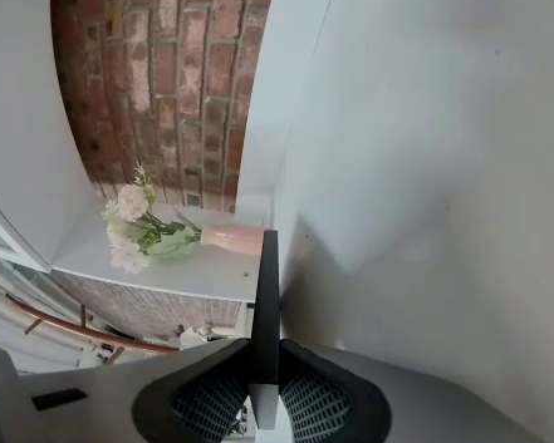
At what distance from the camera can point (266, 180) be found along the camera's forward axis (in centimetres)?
42.4

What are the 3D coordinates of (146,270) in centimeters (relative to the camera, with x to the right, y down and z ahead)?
(-26.8, 9.4, 33.2)

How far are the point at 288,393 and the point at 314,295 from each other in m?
0.082

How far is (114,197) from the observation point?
0.513 meters

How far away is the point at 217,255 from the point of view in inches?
15.61

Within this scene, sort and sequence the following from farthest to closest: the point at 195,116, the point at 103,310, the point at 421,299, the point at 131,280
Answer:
the point at 103,310 → the point at 195,116 → the point at 131,280 → the point at 421,299

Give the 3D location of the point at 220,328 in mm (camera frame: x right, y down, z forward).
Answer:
(-496, 928, 1458)

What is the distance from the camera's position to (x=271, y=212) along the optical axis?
0.409m

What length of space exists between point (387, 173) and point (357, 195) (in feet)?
0.090

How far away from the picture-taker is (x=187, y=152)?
0.450 m

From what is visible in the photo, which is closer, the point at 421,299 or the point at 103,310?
the point at 421,299

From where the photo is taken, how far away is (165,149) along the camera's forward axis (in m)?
0.438

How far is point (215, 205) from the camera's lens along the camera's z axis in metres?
0.573

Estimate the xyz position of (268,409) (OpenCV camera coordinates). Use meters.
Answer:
(-0.004, 0.115, 0.084)

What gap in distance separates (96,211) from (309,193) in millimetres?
548

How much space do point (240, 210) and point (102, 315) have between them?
2124 mm

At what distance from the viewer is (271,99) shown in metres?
0.314

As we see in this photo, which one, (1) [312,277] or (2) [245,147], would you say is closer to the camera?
(1) [312,277]

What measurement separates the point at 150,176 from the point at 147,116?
6.81 inches

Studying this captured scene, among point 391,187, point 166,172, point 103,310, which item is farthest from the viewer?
point 103,310

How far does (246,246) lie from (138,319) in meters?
1.775

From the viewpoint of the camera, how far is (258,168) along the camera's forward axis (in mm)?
407

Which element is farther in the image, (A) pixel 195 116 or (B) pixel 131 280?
(A) pixel 195 116
